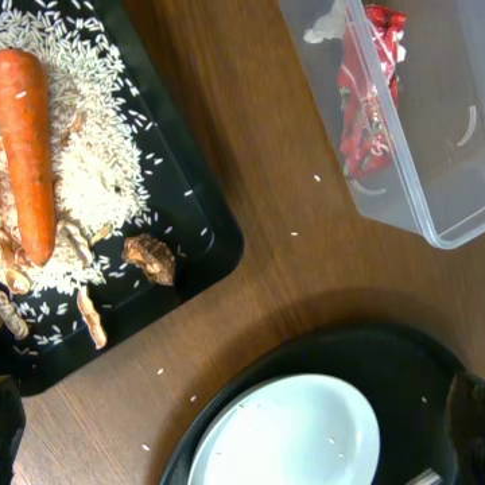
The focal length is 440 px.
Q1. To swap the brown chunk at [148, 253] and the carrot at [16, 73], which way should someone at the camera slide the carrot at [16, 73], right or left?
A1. right

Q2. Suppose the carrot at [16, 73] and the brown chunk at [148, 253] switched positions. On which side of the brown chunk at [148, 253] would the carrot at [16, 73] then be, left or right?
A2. right

